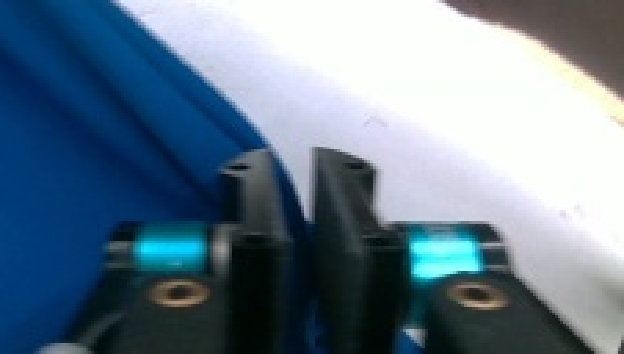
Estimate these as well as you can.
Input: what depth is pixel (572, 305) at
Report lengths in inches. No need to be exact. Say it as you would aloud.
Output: eight inches
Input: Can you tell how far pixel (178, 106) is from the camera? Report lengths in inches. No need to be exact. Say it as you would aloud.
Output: six inches
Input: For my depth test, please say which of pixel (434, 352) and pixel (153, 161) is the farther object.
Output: pixel (153, 161)
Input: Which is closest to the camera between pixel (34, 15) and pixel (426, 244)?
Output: pixel (426, 244)
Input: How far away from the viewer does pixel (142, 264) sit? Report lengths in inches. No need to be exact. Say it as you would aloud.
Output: three inches
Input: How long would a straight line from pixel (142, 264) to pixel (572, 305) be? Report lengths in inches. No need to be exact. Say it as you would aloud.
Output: six inches
